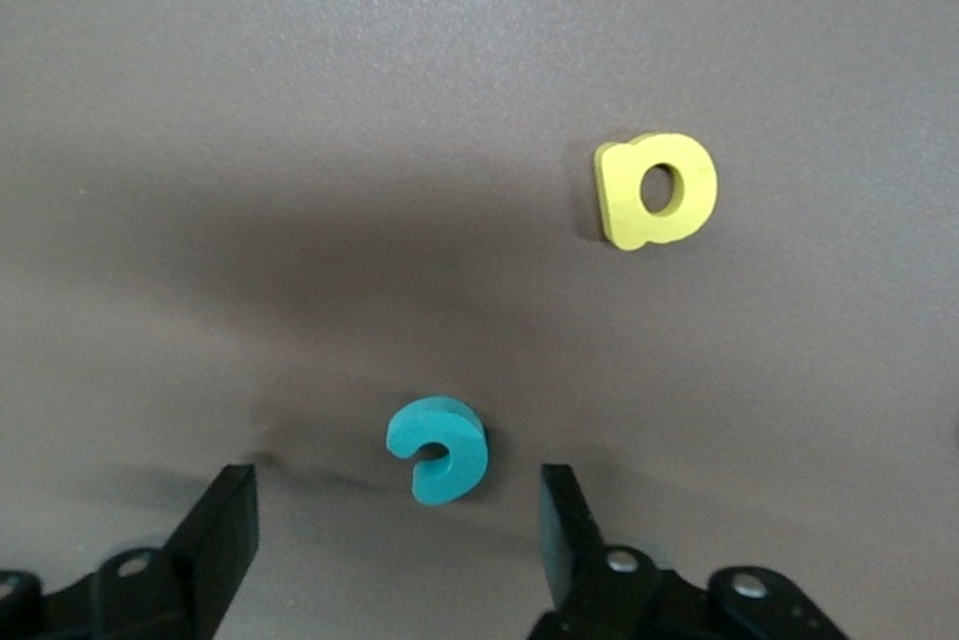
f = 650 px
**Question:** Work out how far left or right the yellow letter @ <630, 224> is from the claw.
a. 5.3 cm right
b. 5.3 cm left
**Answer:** a

